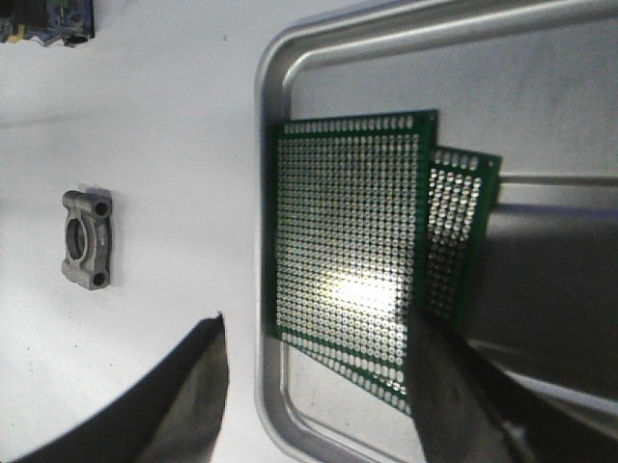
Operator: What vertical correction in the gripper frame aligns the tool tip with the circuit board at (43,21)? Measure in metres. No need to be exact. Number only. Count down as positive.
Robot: -0.08
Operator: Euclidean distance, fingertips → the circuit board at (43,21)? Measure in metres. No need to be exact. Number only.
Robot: 0.23
